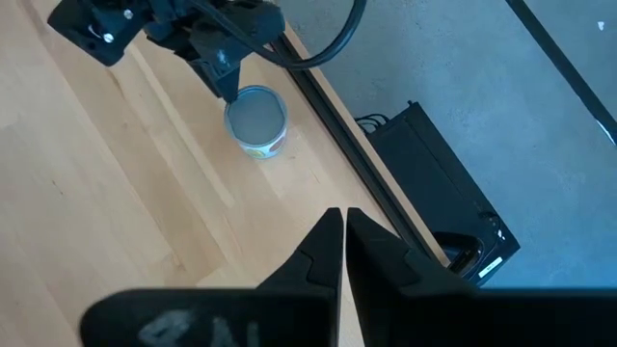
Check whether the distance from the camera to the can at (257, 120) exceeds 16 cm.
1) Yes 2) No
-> 1
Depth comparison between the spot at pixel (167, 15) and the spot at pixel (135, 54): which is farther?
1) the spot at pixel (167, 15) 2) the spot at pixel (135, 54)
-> 2
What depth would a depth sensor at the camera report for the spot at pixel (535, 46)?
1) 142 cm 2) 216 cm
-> 1
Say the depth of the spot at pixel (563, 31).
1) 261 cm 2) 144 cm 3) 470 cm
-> 2
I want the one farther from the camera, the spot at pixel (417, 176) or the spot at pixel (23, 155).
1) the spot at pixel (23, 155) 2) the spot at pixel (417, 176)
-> 2
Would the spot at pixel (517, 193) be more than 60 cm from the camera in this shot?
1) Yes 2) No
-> 1
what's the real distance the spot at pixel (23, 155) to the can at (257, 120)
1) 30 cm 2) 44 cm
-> 1
